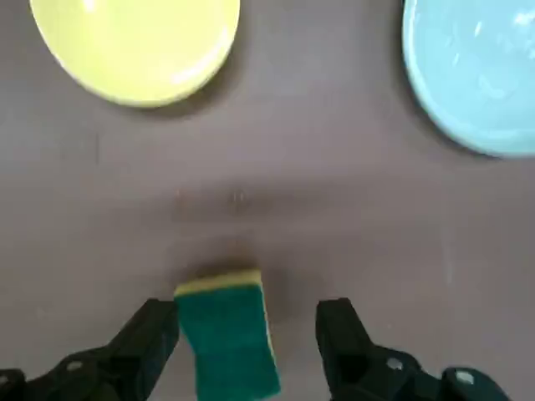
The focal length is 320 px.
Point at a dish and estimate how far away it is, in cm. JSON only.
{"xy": [138, 46], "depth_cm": 22.5}
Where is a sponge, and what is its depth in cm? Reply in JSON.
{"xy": [227, 330], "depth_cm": 25.0}
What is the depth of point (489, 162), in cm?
26.0
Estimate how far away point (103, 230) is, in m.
0.260
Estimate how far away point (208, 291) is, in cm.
24.4
